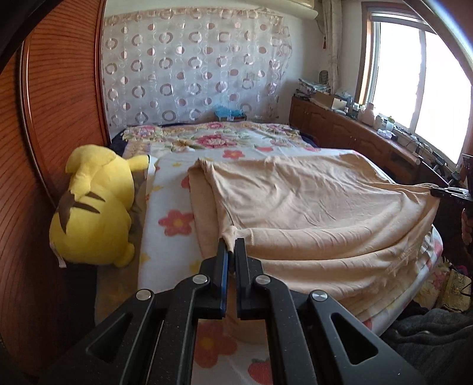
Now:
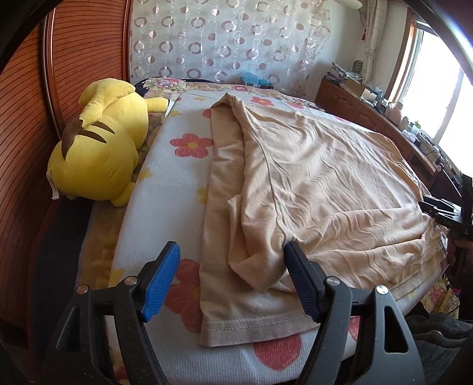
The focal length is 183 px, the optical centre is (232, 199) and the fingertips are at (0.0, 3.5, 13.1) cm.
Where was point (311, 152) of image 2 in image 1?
[279, 202]
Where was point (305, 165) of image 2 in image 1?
[272, 219]
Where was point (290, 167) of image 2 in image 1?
[257, 224]
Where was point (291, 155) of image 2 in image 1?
[259, 209]
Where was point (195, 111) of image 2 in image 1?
[175, 182]
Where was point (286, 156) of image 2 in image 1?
[253, 213]
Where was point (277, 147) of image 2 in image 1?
[244, 208]
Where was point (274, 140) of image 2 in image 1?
[241, 203]
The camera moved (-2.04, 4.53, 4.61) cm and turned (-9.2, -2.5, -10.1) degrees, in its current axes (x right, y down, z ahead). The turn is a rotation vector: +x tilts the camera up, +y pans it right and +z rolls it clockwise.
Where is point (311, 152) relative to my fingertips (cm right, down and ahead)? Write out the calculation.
Same point in image 1: (279, 202)
Lens distortion: too large to triangulate
Depth ≈ 23.3 cm
Right of the camera ≈ 11.1 cm
Down from the camera ≈ -6.6 cm
From the fingertips = (right, down, depth) - fingertips = (11.1, -6.6, 23.3) - (0.0, 3.5, 13.1) = (11.1, -10.1, 10.2) cm
Between the fingers? no
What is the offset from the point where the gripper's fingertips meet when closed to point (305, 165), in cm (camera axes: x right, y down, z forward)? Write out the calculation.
Same point in image 1: (272, 219)
Lens distortion: too large to triangulate
Depth ≈ 20.3 cm
Right of the camera ≈ 8.7 cm
Down from the camera ≈ -4.0 cm
From the fingertips = (right, down, depth) - fingertips = (8.7, -4.0, 20.3) - (0.0, 3.5, 13.1) = (8.7, -7.5, 7.2) cm
Between the fingers? no
